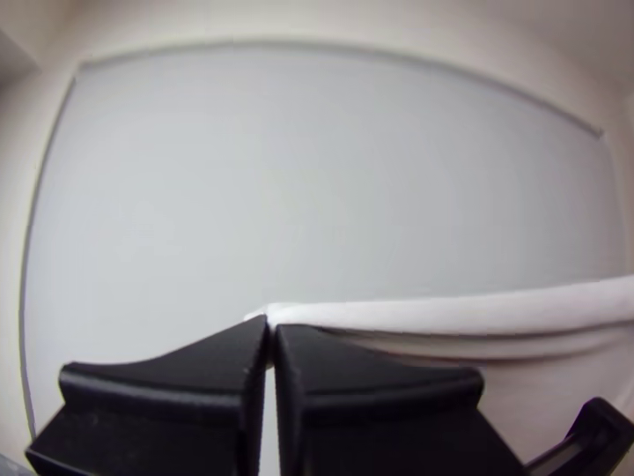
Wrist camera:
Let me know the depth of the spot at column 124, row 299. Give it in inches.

That's 18.0 inches.

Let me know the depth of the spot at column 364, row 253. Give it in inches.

That's 20.4 inches.

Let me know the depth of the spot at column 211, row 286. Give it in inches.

That's 18.9 inches.

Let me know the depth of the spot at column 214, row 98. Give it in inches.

That's 21.6 inches.

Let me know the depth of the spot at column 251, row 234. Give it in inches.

That's 19.8 inches.

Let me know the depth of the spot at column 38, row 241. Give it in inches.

That's 17.8 inches.

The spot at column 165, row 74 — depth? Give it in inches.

21.7 inches, roughly.

